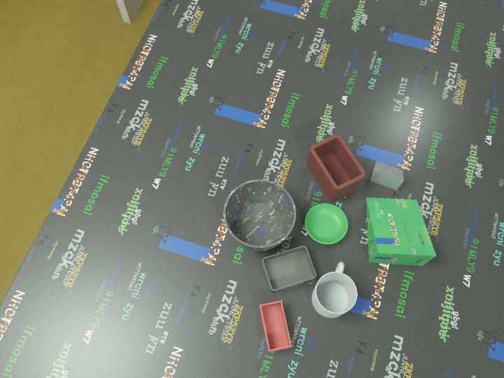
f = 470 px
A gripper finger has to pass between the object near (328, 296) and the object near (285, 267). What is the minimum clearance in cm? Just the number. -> 1
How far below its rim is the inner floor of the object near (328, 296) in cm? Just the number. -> 7
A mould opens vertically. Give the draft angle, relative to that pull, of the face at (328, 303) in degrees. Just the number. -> 90
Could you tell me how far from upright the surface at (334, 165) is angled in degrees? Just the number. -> 90
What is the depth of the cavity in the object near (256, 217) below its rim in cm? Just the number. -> 8
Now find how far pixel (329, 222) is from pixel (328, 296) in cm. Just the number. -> 15
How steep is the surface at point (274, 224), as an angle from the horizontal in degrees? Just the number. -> 0
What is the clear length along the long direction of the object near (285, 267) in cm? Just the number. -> 9
